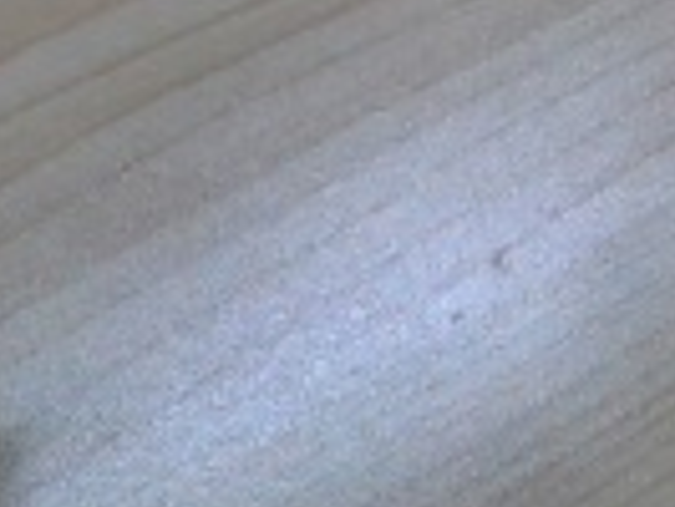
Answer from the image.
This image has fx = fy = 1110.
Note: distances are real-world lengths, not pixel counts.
The distance from the spot at 78,78 to the spot at 332,306 is 1.7 inches.
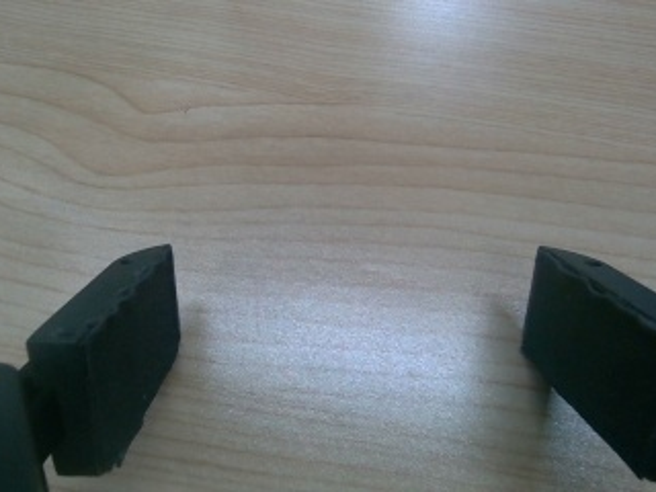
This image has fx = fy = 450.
The distance from the spot at 566,136 to the spot at 595,273 is 3.1 inches.
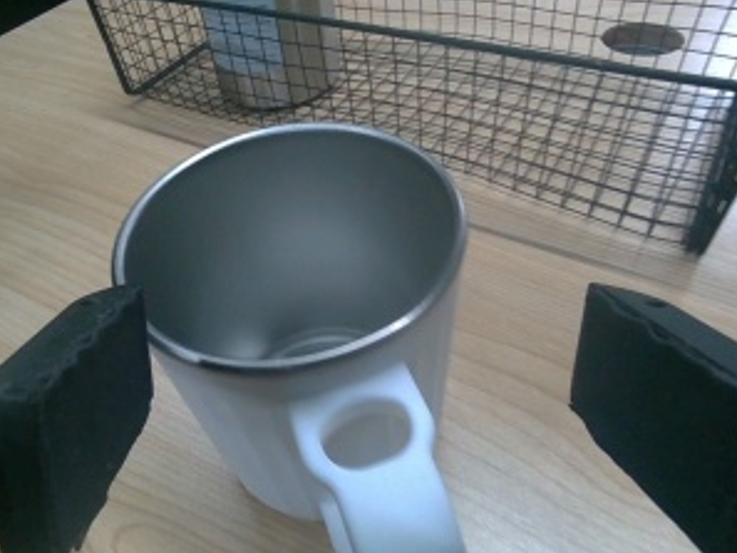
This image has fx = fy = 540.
The distance from the spot at 547,80 to the spot at 348,313 is 9.3 inches.
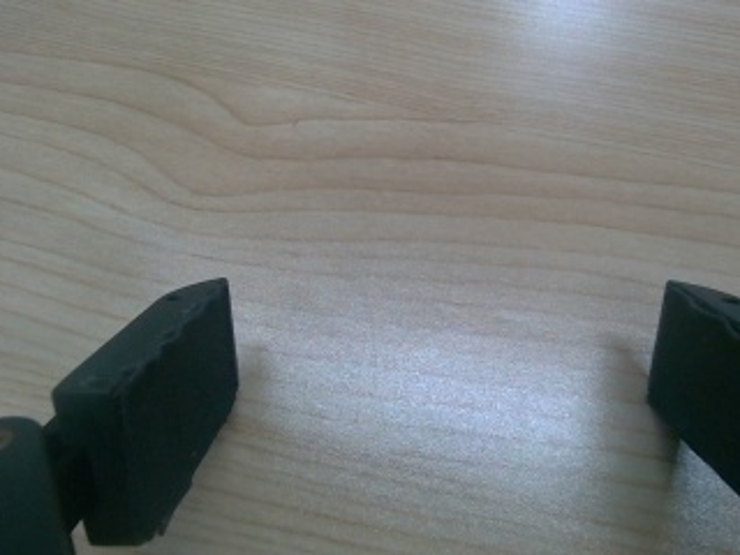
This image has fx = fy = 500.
The distance from the spot at 128,526 to the spot at 526,479 is 2.7 inches.
